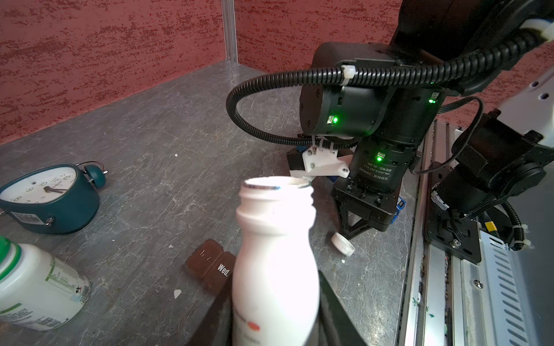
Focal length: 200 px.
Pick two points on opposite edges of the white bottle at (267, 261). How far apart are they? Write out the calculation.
Real span ≈ 2.9 cm
Endpoints: (236, 261), (314, 261)
Span in pixels = 314 − 236 = 78 px
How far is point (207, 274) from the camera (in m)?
0.228
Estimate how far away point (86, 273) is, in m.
0.241
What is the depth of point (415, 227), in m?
0.314
